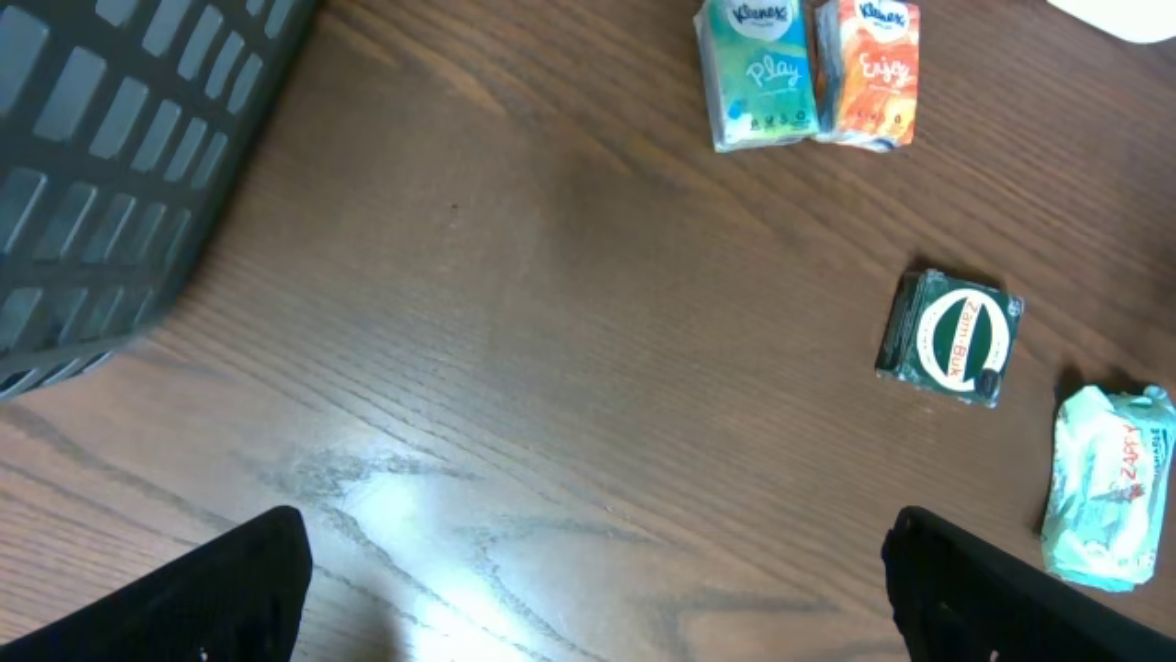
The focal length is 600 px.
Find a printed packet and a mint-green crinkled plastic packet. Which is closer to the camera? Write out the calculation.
Printed packet: at (868, 28), depth ≈ 30.2 cm
Mint-green crinkled plastic packet: at (1112, 429), depth ≈ 34.0 cm
Compare the depths: 30.2 < 34.0
Closer: printed packet
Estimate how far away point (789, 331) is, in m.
0.34
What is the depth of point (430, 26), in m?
0.31
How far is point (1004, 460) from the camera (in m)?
0.36
